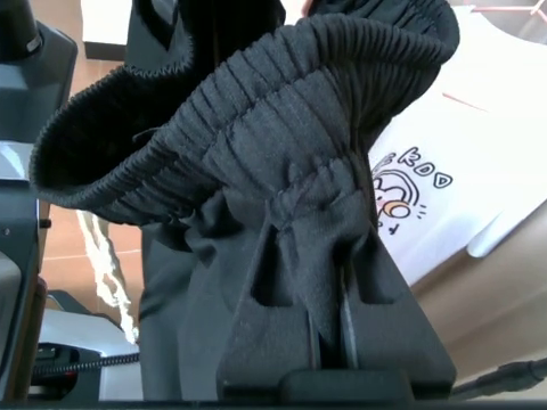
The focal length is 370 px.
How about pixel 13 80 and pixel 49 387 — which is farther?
pixel 49 387

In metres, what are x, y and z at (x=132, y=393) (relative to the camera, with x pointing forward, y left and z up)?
(0.828, 0.319, -0.427)

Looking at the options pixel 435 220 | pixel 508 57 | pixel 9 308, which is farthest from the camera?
pixel 435 220

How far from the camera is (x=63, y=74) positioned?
1.563 feet

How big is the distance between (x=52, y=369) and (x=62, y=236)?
0.525 metres

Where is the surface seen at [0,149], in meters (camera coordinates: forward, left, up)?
(0.385, 0.285, 0.058)

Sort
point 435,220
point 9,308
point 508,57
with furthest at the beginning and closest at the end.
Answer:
point 435,220 > point 508,57 > point 9,308

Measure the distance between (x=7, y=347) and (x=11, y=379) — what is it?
0.090 ft

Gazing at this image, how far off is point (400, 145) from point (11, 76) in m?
0.592

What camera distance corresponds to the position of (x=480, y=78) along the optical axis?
542mm

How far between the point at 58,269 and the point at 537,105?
52.41 inches

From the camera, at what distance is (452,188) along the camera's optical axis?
708 mm

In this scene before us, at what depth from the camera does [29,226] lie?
0.375 meters

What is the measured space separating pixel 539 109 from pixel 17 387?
2.507 feet

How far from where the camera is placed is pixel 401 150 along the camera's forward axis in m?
0.673

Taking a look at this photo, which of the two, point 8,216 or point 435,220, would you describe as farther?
point 435,220

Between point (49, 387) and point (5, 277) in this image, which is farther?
point (49, 387)

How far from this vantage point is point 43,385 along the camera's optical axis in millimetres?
857

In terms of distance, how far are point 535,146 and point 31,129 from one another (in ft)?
2.448

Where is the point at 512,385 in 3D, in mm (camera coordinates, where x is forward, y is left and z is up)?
(458, -308, -233)

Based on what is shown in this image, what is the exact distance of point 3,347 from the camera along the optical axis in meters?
0.307

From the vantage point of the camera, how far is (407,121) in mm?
622

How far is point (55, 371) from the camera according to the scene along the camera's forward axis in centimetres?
85.9
